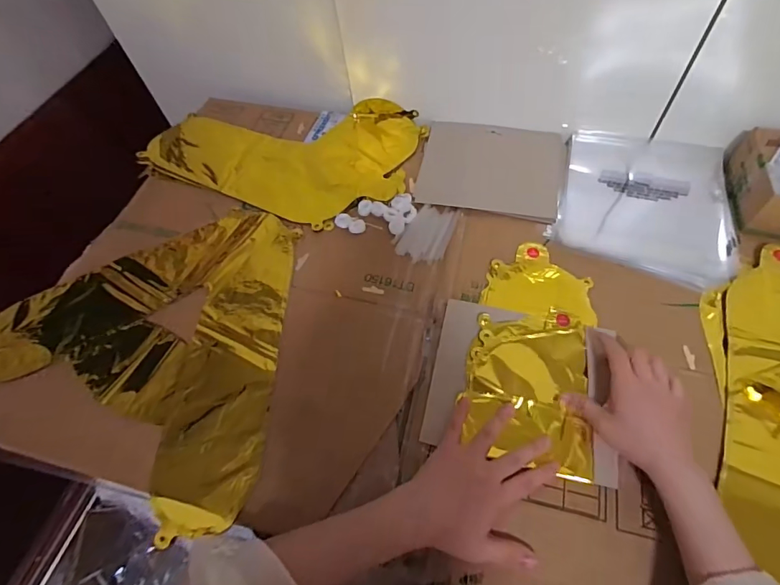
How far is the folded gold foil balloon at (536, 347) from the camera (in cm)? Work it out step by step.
Edges: (547, 250), (544, 460)
Real size ≈ 23.9 cm
Size in pixels = √((547 - 544)² + (460 - 250)²) = 210 px
Focal length ≈ 450 px
Distance from the camera = focal length × real size / size in pixels = 450 × 23.9 / 210 = 51.2 cm
